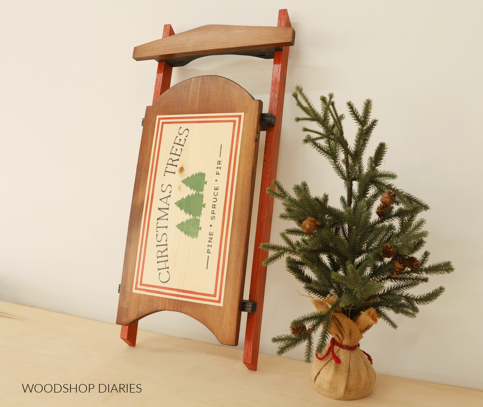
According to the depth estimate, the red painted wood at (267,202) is 114.8 centimetres from the camera.
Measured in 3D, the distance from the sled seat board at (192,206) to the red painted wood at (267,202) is 17.5 centimetres.
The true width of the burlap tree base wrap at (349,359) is 11.4 centimetres.
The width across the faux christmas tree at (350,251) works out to 37.0 centimetres.
